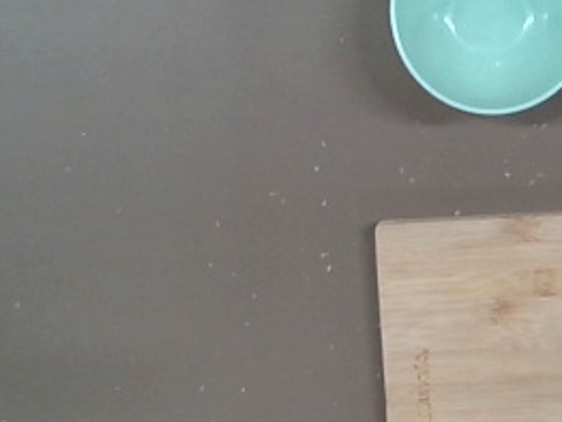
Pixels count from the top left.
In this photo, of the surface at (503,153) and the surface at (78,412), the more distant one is the surface at (78,412).
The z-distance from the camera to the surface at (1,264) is 61.0 cm.
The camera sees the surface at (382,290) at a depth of 54.9 cm.
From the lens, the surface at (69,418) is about 62.2 cm away.
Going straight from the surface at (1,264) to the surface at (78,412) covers 11.8 cm.
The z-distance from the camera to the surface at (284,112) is 55.7 cm.
